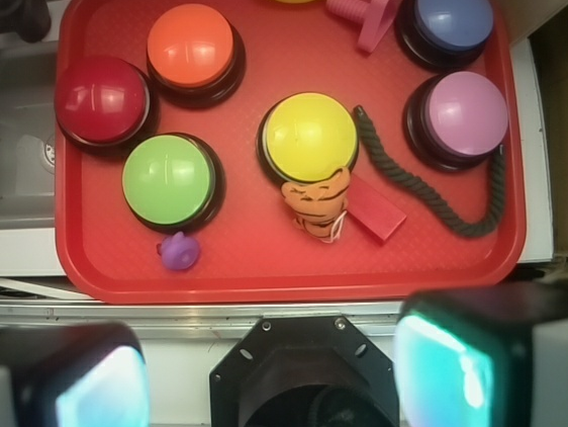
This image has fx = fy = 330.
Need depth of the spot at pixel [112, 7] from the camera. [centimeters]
30.1 centimeters
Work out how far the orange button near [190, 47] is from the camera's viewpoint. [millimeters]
258 millimeters
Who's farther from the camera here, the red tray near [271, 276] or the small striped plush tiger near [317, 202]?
the red tray
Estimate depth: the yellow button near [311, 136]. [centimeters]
25.7 centimeters
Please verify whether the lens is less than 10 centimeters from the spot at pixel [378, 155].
no
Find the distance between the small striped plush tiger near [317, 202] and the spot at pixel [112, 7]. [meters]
0.271 meters
